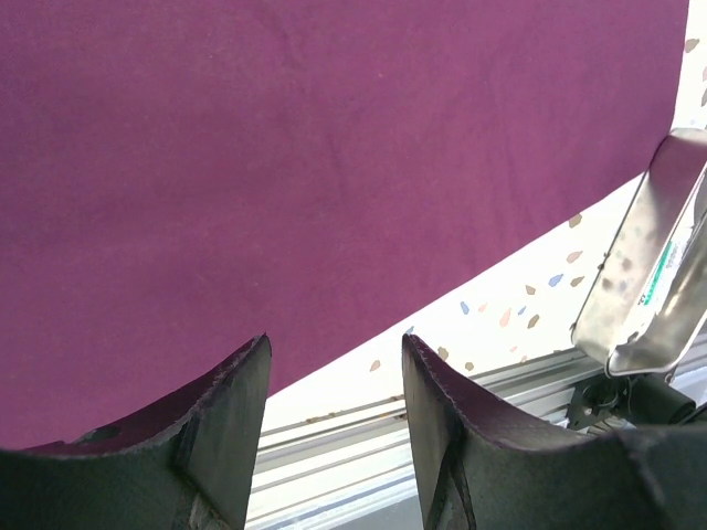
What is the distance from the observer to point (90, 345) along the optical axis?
0.705ft

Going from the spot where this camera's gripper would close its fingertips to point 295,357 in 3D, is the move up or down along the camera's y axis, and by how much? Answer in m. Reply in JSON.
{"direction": "down", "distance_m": 0.032}

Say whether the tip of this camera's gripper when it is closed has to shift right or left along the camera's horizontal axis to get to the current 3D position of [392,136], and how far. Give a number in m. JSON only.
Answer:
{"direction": "right", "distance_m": 0.026}

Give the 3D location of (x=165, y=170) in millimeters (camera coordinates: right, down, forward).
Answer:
(-91, -46, 199)

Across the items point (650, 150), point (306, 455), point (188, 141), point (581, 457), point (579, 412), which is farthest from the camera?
point (579, 412)

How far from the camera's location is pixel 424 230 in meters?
0.283

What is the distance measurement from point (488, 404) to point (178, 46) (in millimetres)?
187

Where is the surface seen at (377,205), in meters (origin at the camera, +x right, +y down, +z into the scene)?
(0.010, -0.038, 0.259)

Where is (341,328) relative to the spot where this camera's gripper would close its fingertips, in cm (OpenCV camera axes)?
(-0.4, 1.5, 13.4)

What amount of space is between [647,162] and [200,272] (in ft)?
1.228

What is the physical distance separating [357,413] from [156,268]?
0.624ft

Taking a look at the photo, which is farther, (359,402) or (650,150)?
(650,150)

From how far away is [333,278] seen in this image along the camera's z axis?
26.5cm

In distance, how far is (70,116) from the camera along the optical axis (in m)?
0.175

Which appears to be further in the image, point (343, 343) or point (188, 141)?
point (343, 343)

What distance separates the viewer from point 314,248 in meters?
0.251

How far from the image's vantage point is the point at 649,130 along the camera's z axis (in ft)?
1.156

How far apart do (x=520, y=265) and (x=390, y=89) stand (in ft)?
0.619

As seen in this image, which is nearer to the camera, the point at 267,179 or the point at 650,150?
the point at 267,179

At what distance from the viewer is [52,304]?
200 mm

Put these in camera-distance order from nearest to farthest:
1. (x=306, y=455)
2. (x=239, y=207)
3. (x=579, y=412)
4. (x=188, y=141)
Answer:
(x=188, y=141)
(x=239, y=207)
(x=306, y=455)
(x=579, y=412)

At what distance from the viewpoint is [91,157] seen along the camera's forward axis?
0.184 meters

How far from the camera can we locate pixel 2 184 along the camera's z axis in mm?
174

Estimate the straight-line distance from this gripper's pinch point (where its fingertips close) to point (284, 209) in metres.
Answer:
0.108

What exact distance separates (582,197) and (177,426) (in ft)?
1.159

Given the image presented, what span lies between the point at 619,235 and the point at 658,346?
0.588 ft

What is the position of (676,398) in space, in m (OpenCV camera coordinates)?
(0.350, 0.143, 0.471)
